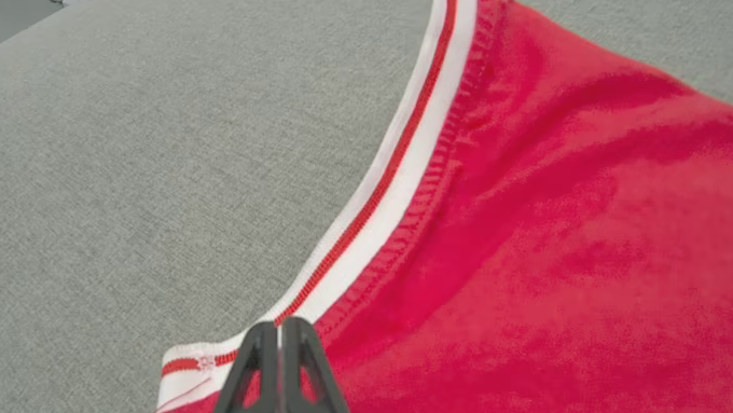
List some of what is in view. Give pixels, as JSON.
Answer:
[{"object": "garment", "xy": [637, 287]}]

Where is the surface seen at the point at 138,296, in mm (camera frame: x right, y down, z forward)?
(-84, 33, 187)

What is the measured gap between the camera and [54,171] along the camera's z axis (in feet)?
0.808

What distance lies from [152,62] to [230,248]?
0.182 metres

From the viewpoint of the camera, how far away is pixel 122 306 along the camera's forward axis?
184 mm

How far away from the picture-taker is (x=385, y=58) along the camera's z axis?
0.295 metres

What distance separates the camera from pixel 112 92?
0.298 metres

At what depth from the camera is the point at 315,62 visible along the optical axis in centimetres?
29.8

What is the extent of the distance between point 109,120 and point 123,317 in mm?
139

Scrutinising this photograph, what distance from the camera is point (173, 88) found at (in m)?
0.291

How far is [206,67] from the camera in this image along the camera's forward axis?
12.12 inches

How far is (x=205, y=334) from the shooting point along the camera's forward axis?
0.564 feet

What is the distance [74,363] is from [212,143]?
11.8 centimetres

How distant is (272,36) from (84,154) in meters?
0.139

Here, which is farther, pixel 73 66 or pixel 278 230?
pixel 73 66

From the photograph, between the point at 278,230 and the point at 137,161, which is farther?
the point at 137,161

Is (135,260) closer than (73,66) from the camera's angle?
Yes

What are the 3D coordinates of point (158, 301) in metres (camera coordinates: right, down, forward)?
(-0.075, 0.034, 0.183)
